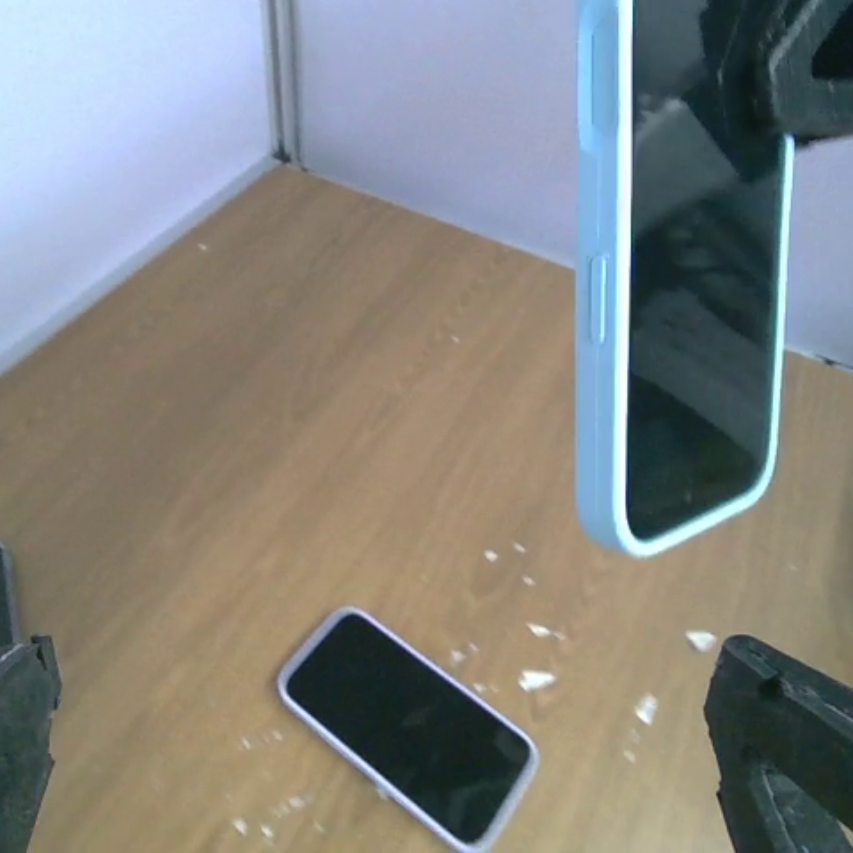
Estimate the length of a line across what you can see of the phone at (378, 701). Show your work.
Real size ≈ 15.5 cm
Opposite edges: (306, 642), (513, 810)
Size in the image = √((513 − 306)² + (810 − 642)²) = 267 px
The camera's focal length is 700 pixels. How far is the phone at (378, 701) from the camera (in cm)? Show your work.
Distance = focal length × real size / size in the image = 700 × 15.5 / 267 = 40.6 cm
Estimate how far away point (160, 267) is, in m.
0.69
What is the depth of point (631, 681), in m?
0.45
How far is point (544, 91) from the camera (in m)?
0.67
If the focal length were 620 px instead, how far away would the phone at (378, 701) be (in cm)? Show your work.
Distance = focal length × real size / size in the image = 620 × 15.5 / 267 = 36.0 cm
